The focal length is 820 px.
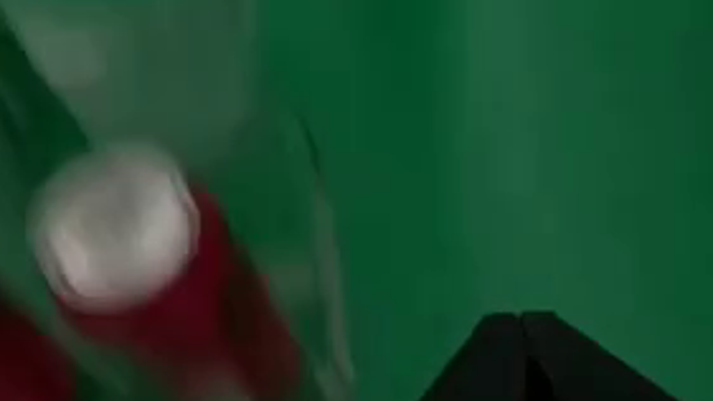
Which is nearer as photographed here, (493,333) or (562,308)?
(493,333)

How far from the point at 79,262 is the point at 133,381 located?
135mm

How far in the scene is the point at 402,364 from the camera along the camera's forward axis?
0.382m

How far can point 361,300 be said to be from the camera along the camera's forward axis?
405mm

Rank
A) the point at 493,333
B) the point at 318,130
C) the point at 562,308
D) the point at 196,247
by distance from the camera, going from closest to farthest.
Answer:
the point at 493,333, the point at 196,247, the point at 562,308, the point at 318,130

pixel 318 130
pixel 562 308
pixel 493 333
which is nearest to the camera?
pixel 493 333

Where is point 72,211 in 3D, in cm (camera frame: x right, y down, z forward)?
(-9.9, 0.4, 29.8)

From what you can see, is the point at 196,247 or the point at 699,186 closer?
the point at 196,247

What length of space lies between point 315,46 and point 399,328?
205 mm

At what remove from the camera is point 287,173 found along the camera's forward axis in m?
0.462

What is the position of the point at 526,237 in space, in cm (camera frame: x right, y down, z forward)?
(8.6, 1.8, 40.6)

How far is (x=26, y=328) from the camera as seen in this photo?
1.186 feet

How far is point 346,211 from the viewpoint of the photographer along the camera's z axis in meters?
0.438

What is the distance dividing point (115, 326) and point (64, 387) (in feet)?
0.406

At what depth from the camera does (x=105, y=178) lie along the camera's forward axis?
1.000 ft

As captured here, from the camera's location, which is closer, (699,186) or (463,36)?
(699,186)

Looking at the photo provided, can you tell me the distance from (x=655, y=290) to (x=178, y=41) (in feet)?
1.109

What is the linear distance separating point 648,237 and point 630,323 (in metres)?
0.048

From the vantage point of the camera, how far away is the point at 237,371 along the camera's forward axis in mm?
338

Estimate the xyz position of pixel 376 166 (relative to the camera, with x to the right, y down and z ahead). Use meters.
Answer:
(0.012, -0.019, 0.452)

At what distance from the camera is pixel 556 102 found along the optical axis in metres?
0.450

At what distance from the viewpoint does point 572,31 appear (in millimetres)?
478

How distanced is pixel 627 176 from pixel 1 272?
33.8 cm
